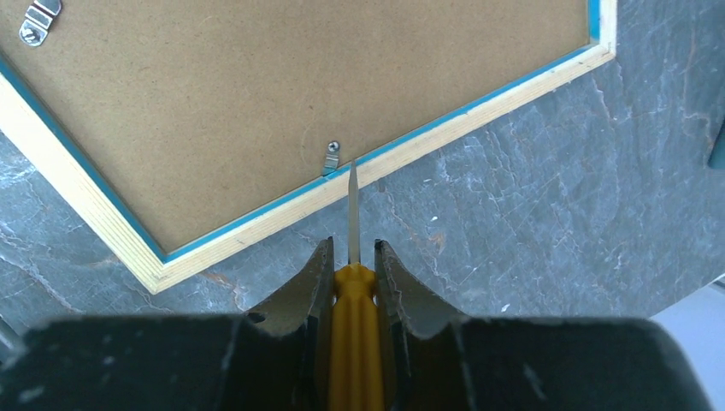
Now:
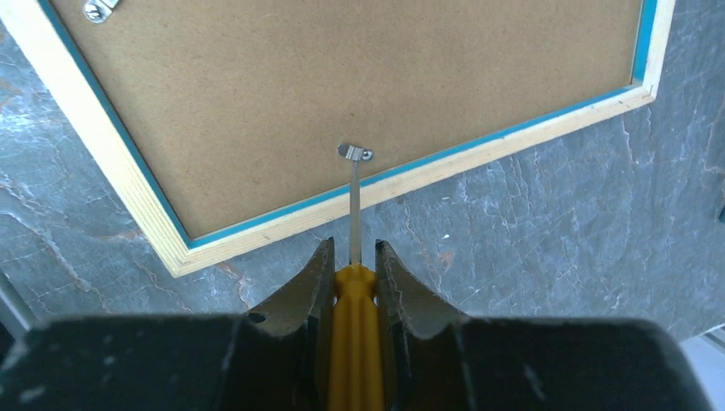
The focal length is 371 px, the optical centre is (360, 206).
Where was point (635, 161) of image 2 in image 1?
[613, 118]
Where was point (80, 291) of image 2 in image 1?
hidden
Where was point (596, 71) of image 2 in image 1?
[555, 31]
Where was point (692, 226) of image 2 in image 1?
[683, 177]
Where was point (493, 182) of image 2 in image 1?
[473, 158]
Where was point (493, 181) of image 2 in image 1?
[473, 156]
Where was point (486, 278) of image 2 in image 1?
[479, 256]
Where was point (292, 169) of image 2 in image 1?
[260, 170]
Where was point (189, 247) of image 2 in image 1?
[163, 261]
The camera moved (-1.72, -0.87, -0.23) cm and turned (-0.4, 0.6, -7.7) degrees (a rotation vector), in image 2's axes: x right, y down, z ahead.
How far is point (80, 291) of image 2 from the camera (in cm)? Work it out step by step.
Match in image 1: hidden, so can't triangulate
Estimated depth ~ 21.7 cm
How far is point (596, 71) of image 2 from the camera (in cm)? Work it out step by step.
Match in image 1: (555, 31)
Lens distortion: small
Without the rotation = (555, 31) rotated by (0.4, -0.6, 7.7) degrees = (572, 56)
Shift in x = 572 - 596 = -24 px
Pixels from centre = 572 - 360 = 212 px
Depth = (focal length * move right - pixels from centre * move ahead) / shift = (371 * (-1.72) - 212 * (-0.23)) / (-24) = (-638.12 - (-48.76)) / (-24) = -589.36 / (-24) = 24.6 cm
